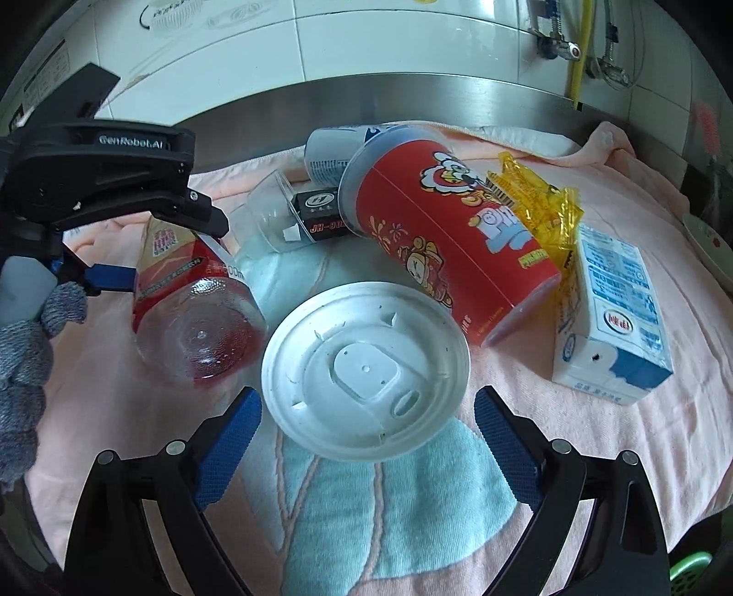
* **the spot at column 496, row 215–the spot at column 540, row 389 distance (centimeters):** 9
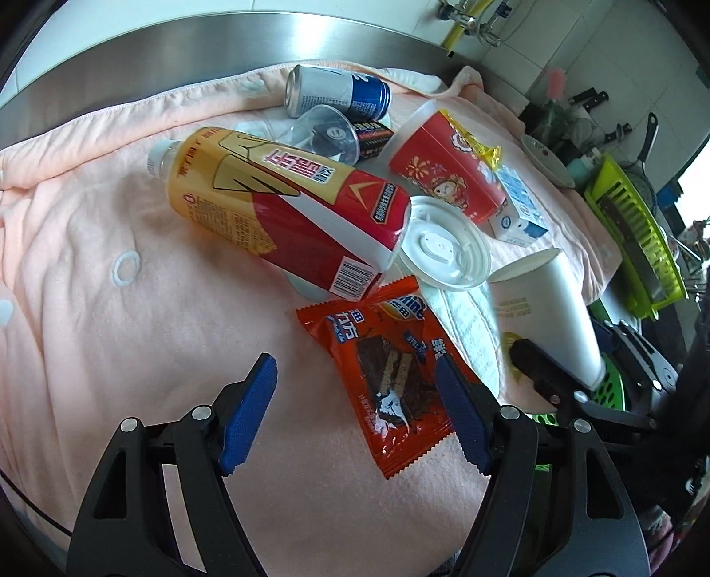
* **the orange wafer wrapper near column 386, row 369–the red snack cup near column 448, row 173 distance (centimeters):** 18
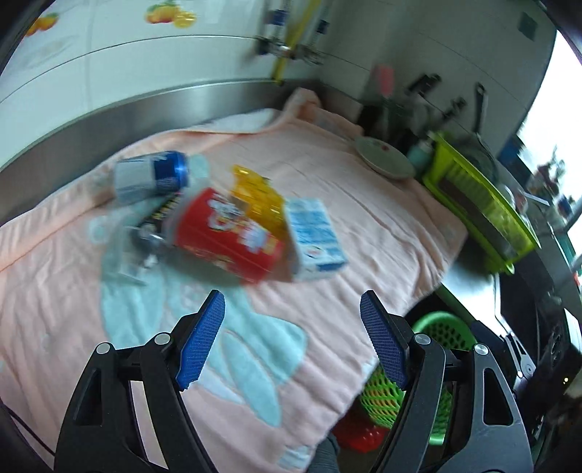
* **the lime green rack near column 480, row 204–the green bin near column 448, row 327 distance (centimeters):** 31
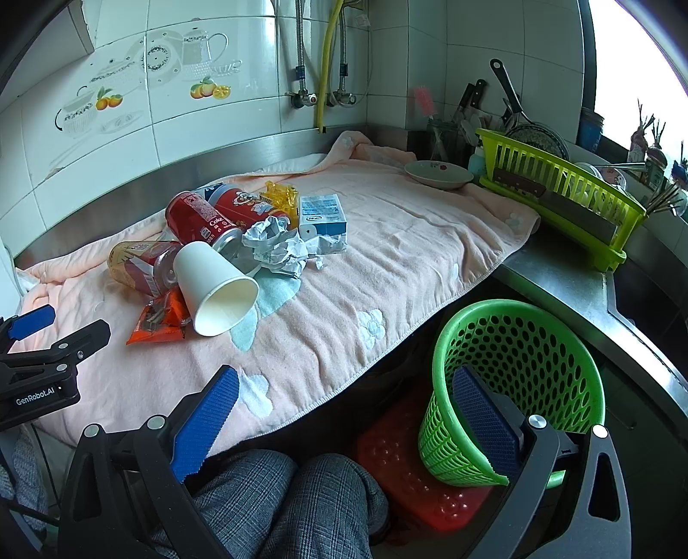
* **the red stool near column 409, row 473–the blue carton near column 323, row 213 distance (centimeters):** 45
